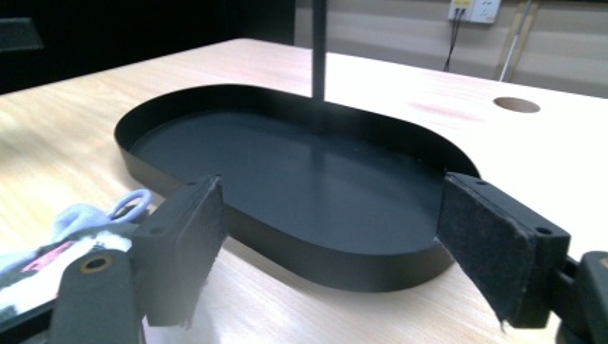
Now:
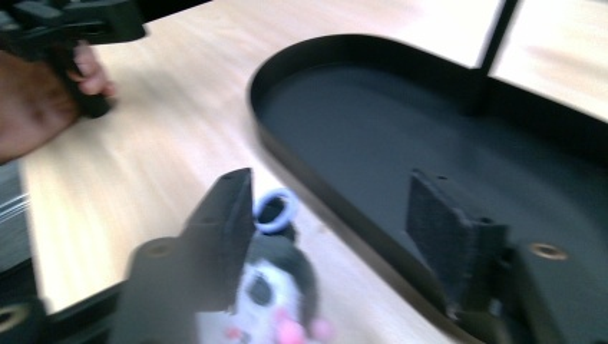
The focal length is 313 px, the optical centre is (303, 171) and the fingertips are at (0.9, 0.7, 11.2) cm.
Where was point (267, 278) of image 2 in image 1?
[104, 245]
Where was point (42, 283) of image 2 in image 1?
out of view
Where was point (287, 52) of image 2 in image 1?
[157, 101]
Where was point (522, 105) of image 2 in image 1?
[353, 120]
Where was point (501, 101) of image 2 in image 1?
[338, 120]
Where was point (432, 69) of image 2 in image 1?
[284, 104]
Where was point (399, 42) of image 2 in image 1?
[254, 87]
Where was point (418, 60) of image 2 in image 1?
[271, 99]
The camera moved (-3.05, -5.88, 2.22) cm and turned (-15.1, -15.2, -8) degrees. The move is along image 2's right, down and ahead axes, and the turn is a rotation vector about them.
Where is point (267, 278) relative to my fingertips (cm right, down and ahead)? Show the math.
Match in image 1: (104, 245)
Lens distortion: small
Corrected for the turn = (104, 245) rotated by (15.1, 15.2, 8) degrees = (206, 138)
Parallax in y = 138 - 278 = -140 px
Pixels from centre = 138 - 171 = -33 px
Depth = (focal length * move down - pixels from centre * move ahead) / parallax = (313 * (-5.88) - (-33) * 2.22) / (-140) = (-1840.44 - (-73.26)) / (-140) = -1767.18 / (-140) = 12.6 cm
Right of the camera = (x - centre x) * depth / focal length = (267 - 303) * 12.6 / 313 = -1.4 cm
Down from the camera = (y - centre y) * depth / focal length = (278 - 171) * 12.6 / 313 = 4.3 cm
From the fingertips = (right, down, depth) - fingertips = (-1.4, 4.3, 12.6) - (0.9, 0.7, 11.2) = (-2.3, 3.6, 1.4) cm
If I closed now, would that point be between the fingertips? no
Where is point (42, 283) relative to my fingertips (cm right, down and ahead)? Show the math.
Match in image 1: out of view, so can't triangulate
Depth ≈ 18.1 cm
Right of the camera ≈ -15.3 cm
Down from the camera ≈ 6.5 cm
From the fingertips = (right, down, depth) - fingertips = (-15.3, 6.5, 18.1) - (0.9, 0.7, 11.2) = (-16.2, 5.8, 6.9) cm
If I closed now, would that point be between the fingertips? no
